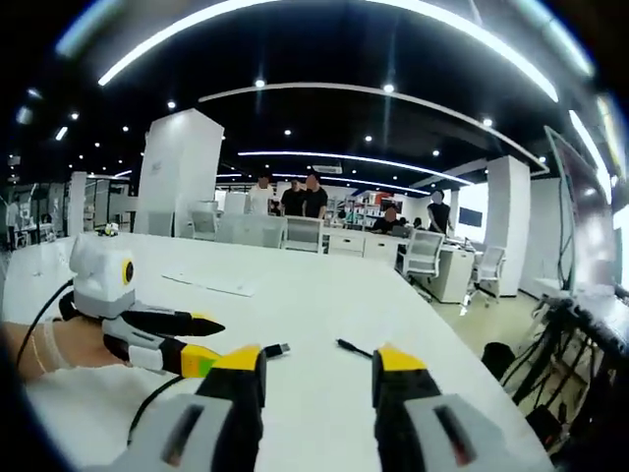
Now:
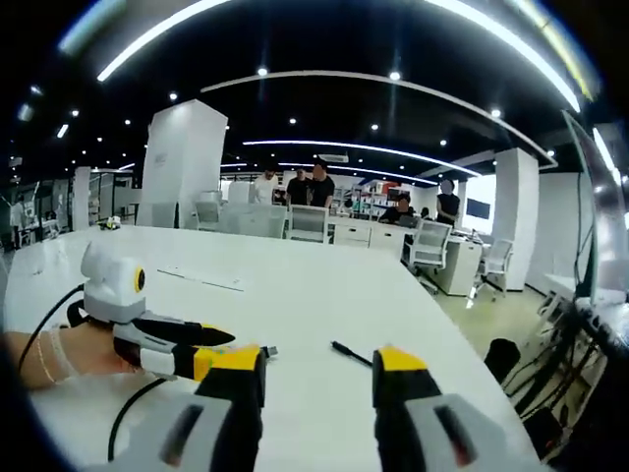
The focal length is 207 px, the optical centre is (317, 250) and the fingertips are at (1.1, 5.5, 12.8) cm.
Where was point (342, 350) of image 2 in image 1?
[347, 347]
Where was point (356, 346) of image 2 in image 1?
[359, 343]
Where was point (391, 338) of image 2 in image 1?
[390, 338]
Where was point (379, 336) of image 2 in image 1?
[379, 336]
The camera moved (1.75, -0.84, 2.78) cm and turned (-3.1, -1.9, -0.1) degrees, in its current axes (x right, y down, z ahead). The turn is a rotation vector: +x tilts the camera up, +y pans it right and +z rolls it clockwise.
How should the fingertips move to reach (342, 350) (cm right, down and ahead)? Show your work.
In image 1: (347, 347)
Lens distortion: small
Without the rotation = (347, 347) rotated by (3.1, 1.9, 0.1) degrees = (353, 334)
Parallax in y = 334 - 350 = -16 px
Pixels from centre = 334 - 250 = 84 px
Depth = (focal length * move down - pixels from centre * move ahead) / parallax = (207 * (-0.84) - 84 * 2.78) / (-16) = (-173.88 - 233.52) / (-16) = -407.4 / (-16) = 25.5 cm
Right of the camera ≈ 3.4 cm
Down from the camera ≈ 13.4 cm
Offset = (right, down, depth) - fingertips = (3.4, 13.4, 25.5) - (1.1, 5.5, 12.8) = (2.3, 7.9, 12.7) cm
Would closing now pinch that exact spot? no
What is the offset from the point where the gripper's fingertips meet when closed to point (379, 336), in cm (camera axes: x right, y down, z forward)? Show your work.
In image 1: (379, 336)
Lens distortion: small
Without the rotation = (379, 336) rotated by (3.1, 1.9, 0.1) degrees = (385, 324)
Parallax in y = 324 - 336 = -12 px
Pixels from centre = 324 - 250 = 74 px
Depth = (focal length * move down - pixels from centre * move ahead) / parallax = (207 * (-0.84) - 74 * 2.78) / (-12) = (-173.88 - 205.72) / (-12) = -379.6 / (-12) = 31.6 cm
Right of the camera ≈ 10.5 cm
Down from the camera ≈ 14.5 cm
Offset = (right, down, depth) - fingertips = (10.5, 14.5, 31.6) - (1.1, 5.5, 12.8) = (9.4, 9.0, 18.8) cm
Would closing now pinch that exact spot? no
